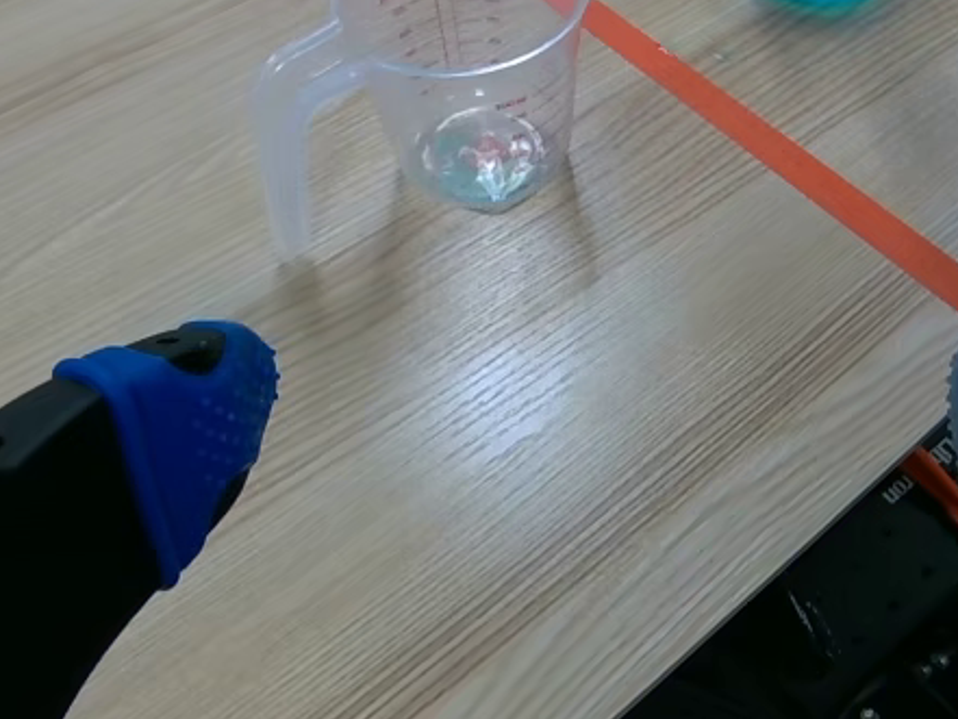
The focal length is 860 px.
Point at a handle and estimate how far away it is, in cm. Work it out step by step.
Position in the image: (309, 72)
Edges: (267, 210), (328, 24)
Size in pixels = √((328 − 267)² + (210 − 24)²) = 196 px
True size ≈ 7.5 cm
Distance = focal length × true size / size in pixels = 860 × 7.5 / 196 = 32.9 cm
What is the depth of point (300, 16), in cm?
44.1
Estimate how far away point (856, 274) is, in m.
0.340
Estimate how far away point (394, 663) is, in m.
0.264
